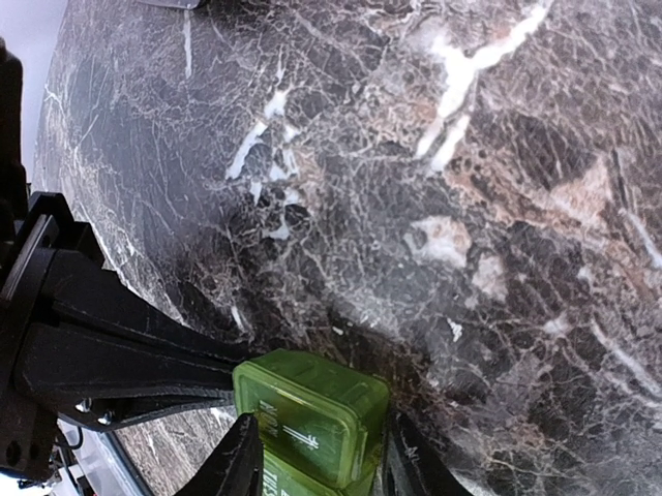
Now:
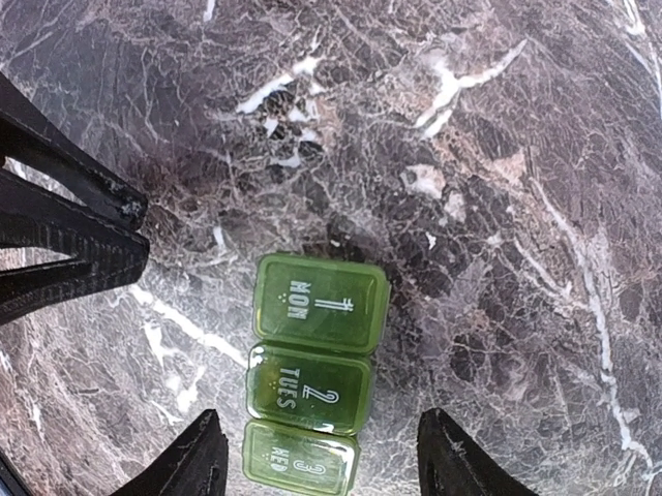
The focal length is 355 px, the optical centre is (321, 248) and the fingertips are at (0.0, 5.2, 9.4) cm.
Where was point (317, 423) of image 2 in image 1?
out of view
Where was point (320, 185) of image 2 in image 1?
[312, 260]
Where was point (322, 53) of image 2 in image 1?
[289, 81]
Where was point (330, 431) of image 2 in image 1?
out of view
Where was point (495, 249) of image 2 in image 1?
[558, 340]
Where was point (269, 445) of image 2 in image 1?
out of view
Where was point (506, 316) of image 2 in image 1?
[571, 434]
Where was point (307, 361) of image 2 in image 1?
[282, 472]
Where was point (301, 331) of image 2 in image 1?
[274, 444]
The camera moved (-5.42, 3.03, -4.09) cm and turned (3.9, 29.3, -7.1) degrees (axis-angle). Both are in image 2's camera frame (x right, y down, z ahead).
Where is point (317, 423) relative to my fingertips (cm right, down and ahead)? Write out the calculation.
Match in image 1: out of view, so can't triangulate
Estimated depth ≈ 10.7 cm
Right of the camera ≈ -0.1 cm
Down from the camera ≈ 5.7 cm
Offset = (right, down, depth) - fingertips = (-0.1, 5.7, 10.7) - (0.0, 5.2, 9.4) = (-0.1, 0.5, 1.3) cm
If I closed now, would that point be between the fingertips? maybe
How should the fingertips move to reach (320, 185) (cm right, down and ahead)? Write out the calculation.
Match in image 1: (312, 260)
Lens distortion: small
With the camera's turn undone = (312, 260) rotated by (-3.9, -29.3, 7.1) degrees = (106, 275)
Shift in x = 106 - 320 = -214 px
Pixels from centre = 106 - 321 = -215 px
Depth = (focal length · move right - pixels from centre · move ahead) / shift = (355 · (-5.42) - (-215) · (-4.09)) / (-214) = (-1924.1 - 879.35) / (-214) = -2803.45 / (-214) = 13.1 cm
Right of the camera = (x - centre x) · depth / focal length = (320 - 321) · 13.1 / 355 = 0.0 cm
Down from the camera = (y - centre y) · depth / focal length = (185 - 248) · 13.1 / 355 = -2.3 cm
Offset = (right, down, depth) - fingertips = (0.0, -2.3, 13.1) - (0.0, 5.2, 9.4) = (0.0, -7.5, 3.7) cm
If I closed now, would that point be between the fingertips? no
